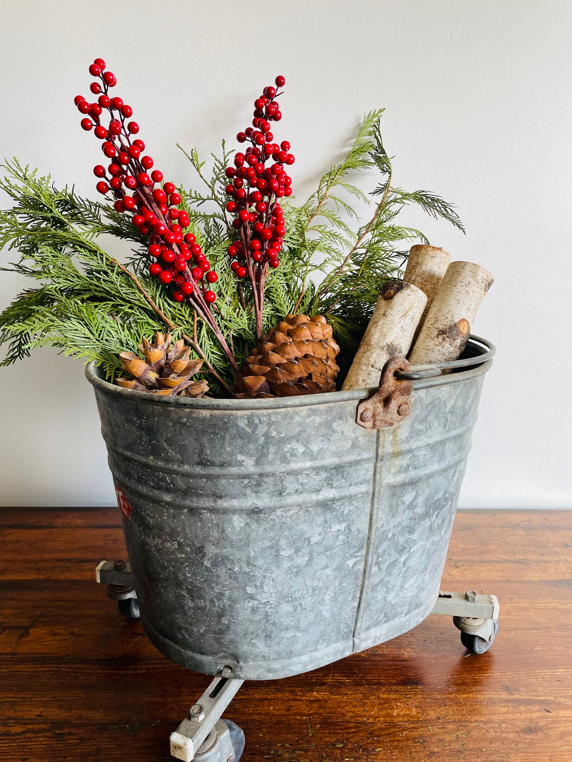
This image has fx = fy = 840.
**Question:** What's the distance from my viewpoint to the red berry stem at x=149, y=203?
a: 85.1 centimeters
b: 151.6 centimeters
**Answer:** a

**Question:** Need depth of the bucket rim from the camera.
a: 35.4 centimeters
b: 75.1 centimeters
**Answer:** b

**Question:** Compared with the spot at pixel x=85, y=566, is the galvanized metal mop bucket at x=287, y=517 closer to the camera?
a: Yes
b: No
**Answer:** a

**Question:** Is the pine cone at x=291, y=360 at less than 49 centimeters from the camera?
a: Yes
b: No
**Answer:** b

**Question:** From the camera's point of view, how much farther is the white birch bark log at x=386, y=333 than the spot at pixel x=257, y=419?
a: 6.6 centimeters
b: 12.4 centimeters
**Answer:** b

